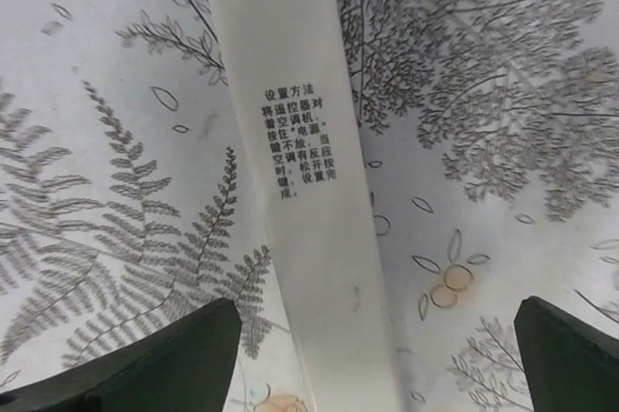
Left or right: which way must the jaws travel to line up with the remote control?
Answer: Left
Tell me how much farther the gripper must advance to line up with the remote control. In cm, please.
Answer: About 1.0 cm
